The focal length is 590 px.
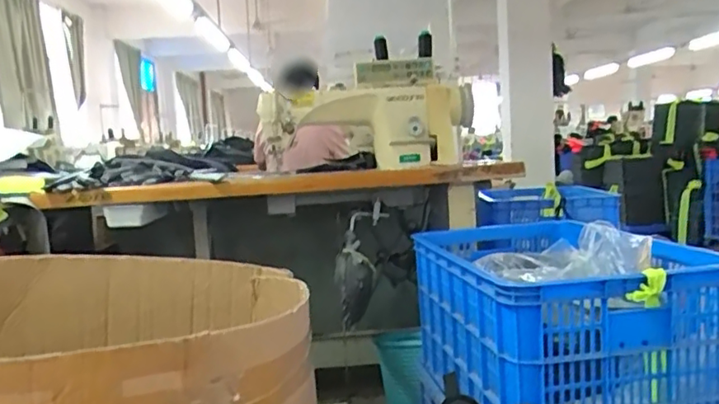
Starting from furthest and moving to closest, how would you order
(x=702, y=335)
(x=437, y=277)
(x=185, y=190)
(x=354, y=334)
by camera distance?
1. (x=354, y=334)
2. (x=185, y=190)
3. (x=437, y=277)
4. (x=702, y=335)

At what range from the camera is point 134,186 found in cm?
140.7

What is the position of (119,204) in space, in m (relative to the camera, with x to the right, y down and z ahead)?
(-0.558, 0.007, 1.376)

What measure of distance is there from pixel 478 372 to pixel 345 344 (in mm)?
759

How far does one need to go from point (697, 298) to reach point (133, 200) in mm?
1169

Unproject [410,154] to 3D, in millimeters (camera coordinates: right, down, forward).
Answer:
(131, -123, 1530)

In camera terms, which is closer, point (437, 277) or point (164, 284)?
point (164, 284)

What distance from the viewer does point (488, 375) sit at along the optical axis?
96.6 cm

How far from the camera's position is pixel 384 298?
1858 millimetres

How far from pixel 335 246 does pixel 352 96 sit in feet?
1.663

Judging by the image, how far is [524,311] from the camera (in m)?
0.863

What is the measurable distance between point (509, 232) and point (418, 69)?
0.534m

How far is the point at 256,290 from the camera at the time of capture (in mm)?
1007

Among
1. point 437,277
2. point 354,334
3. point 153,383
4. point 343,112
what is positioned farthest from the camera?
point 354,334

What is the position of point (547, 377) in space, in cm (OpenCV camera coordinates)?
(27.9, 26.0, 87.5)

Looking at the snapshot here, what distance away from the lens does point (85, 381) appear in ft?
1.636

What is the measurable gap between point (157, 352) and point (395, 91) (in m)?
1.144

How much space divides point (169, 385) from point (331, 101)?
1094 mm

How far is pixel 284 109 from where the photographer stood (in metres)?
1.502

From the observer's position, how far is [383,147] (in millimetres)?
1558

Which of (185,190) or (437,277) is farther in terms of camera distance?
(185,190)

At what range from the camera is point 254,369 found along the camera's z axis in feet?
2.087

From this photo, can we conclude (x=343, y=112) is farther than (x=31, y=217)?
Yes
